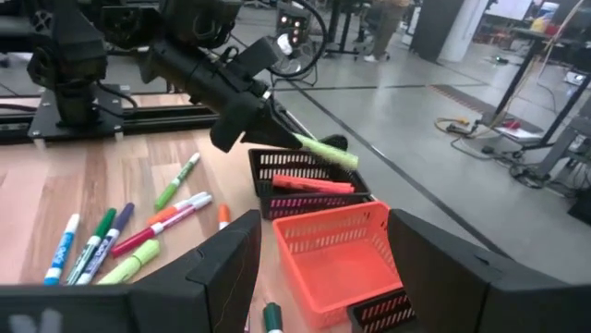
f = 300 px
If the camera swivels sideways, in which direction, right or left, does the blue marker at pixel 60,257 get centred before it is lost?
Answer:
left
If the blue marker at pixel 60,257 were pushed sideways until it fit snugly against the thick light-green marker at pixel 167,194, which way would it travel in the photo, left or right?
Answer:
right
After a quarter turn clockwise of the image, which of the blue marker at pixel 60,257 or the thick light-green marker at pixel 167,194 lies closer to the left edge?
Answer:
the blue marker
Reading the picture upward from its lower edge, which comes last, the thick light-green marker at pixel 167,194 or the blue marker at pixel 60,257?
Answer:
the thick light-green marker
